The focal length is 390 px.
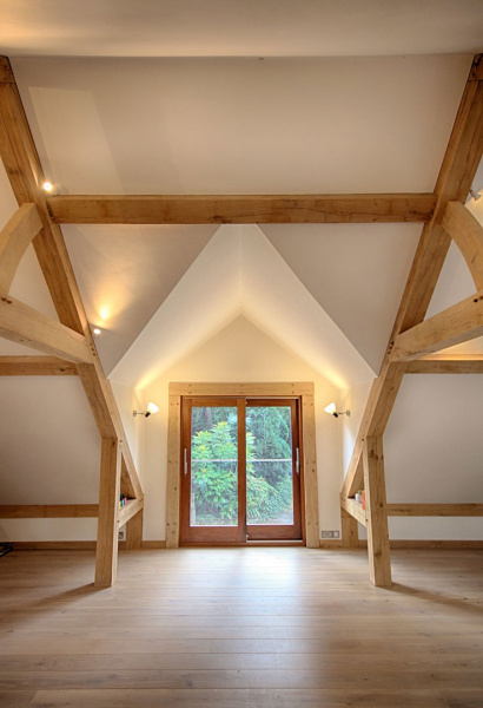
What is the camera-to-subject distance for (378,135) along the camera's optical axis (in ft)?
7.11

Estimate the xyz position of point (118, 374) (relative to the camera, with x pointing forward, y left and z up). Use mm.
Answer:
(3459, 1096, -184)

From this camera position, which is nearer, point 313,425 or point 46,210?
point 46,210

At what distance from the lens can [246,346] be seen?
188 inches

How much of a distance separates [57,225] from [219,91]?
128cm

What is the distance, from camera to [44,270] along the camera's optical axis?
2.61m

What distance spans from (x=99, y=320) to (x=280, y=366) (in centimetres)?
244

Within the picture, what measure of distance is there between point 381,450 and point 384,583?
1.11m

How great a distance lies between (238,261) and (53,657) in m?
2.88

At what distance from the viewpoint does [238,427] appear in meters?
4.74

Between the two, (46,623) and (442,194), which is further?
(46,623)

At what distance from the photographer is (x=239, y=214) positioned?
2408 millimetres

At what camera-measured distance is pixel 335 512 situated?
4516mm

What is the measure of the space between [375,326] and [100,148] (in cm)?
220

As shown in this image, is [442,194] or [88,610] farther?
[88,610]

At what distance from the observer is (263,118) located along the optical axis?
2.09 m

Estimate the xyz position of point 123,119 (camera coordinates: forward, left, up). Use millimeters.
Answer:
(2088, 636, 1257)

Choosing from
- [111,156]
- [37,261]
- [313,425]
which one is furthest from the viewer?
[313,425]

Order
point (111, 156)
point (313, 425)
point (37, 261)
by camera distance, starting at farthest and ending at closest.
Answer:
point (313, 425), point (37, 261), point (111, 156)

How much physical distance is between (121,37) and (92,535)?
14.9ft

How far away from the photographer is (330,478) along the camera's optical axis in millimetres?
4586

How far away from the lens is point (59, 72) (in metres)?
1.94

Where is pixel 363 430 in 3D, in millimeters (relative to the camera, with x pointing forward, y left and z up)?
(3592, -1128, -703)
